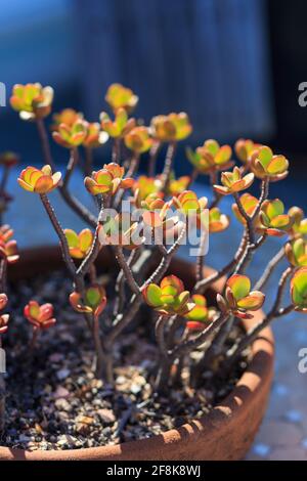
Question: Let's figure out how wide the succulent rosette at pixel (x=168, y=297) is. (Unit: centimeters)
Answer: It measures about 3.9 centimeters.

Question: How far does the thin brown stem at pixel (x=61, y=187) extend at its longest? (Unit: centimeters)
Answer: 10.8 centimeters or so.

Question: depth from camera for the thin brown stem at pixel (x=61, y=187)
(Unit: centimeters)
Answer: That's 105.5 centimeters.

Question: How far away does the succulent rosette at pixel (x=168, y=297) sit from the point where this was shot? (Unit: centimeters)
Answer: 88.3 centimeters or so.

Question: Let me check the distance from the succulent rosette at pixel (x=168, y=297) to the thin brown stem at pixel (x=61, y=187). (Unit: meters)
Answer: That's roughly 0.215 meters.

